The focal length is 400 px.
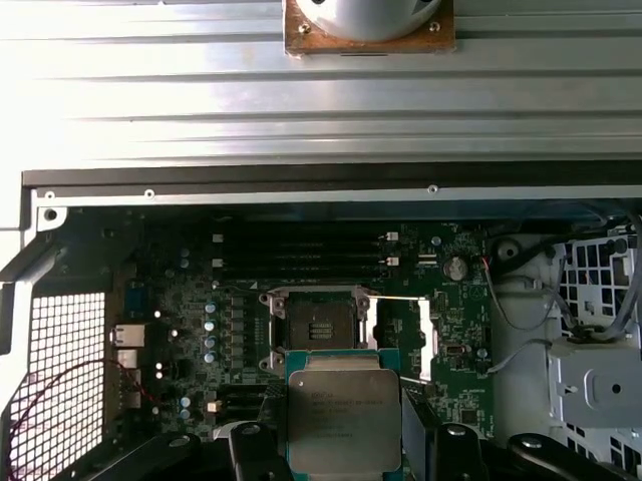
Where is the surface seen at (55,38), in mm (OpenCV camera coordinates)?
(-252, -196, 372)

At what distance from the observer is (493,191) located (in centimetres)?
18.9

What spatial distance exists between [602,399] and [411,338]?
13.3cm

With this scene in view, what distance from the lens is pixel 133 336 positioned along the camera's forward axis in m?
0.307

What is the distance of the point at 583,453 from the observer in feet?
1.013

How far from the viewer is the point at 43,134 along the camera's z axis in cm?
36.4

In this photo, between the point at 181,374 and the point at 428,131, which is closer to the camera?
the point at 181,374

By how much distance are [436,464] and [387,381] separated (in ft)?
0.179

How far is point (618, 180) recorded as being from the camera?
188 millimetres

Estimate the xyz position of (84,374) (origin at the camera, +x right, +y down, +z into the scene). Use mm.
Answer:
(-166, 91, 276)

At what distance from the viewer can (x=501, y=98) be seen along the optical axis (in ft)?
1.187

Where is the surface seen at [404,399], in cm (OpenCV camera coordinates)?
(3.0, 5.5, 14.2)

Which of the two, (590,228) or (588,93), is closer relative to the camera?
(590,228)

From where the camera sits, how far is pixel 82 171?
0.637 ft

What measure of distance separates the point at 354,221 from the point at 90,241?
196 mm

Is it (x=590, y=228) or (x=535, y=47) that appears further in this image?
(x=535, y=47)

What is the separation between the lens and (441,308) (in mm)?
333

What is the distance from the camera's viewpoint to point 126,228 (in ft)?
0.918

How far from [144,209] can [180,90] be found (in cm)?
14.5

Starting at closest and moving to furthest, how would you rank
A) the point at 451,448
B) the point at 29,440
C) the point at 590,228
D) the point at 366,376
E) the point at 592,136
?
the point at 451,448 → the point at 366,376 → the point at 29,440 → the point at 590,228 → the point at 592,136

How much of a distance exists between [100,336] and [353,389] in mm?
232

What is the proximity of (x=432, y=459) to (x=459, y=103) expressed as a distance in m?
0.336

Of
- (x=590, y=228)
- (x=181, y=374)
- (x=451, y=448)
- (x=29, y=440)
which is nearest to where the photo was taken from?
(x=451, y=448)
